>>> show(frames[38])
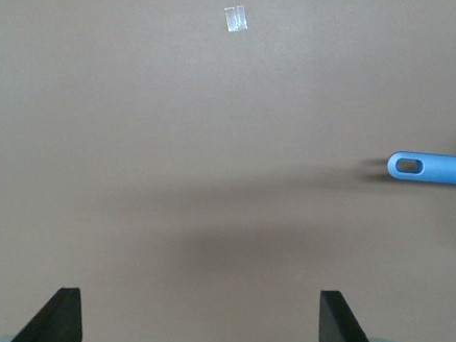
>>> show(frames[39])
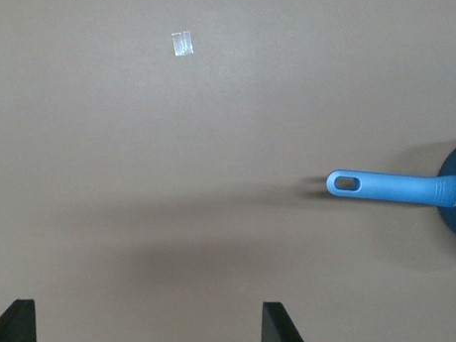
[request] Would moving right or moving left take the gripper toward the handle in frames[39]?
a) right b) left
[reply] a) right
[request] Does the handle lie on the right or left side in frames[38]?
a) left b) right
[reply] b) right
